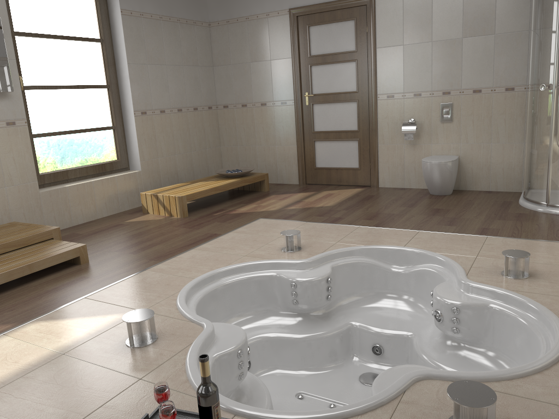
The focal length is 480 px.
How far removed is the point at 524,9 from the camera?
4.59 m

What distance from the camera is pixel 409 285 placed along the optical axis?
3360 mm

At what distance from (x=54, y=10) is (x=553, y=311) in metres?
4.87

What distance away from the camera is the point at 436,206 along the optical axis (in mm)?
4600

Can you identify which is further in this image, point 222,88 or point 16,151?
point 222,88

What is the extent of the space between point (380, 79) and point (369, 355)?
335 centimetres

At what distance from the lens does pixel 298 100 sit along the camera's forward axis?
5981 mm

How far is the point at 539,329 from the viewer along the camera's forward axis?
7.52 ft

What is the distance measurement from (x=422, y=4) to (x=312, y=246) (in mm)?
3057

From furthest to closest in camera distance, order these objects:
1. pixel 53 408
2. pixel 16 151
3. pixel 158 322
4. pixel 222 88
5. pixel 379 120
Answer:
pixel 222 88
pixel 379 120
pixel 16 151
pixel 158 322
pixel 53 408

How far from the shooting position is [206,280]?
3100 mm

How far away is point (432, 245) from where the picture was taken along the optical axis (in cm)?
346

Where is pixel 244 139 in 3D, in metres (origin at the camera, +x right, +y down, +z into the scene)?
(-0.48, -0.94, 6.54)

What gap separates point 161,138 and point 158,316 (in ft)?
11.7

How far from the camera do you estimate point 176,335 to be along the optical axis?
2369mm

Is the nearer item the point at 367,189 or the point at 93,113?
the point at 93,113

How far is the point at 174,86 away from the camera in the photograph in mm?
5906

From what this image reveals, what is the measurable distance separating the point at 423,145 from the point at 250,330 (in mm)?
3173

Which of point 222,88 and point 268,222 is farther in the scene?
point 222,88

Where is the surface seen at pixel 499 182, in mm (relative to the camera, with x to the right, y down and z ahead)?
(2294, -281, 5042)

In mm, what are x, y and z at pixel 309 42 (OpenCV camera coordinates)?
(362, -1991, 5781)

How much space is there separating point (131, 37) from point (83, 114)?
102 centimetres

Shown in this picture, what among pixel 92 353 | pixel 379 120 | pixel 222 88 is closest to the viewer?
pixel 92 353
